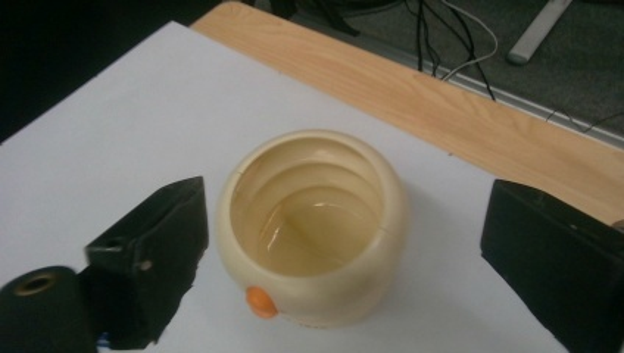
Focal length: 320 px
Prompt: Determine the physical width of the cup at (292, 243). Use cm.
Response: About 9.5 centimetres

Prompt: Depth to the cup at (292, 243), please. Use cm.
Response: About 24.9 centimetres

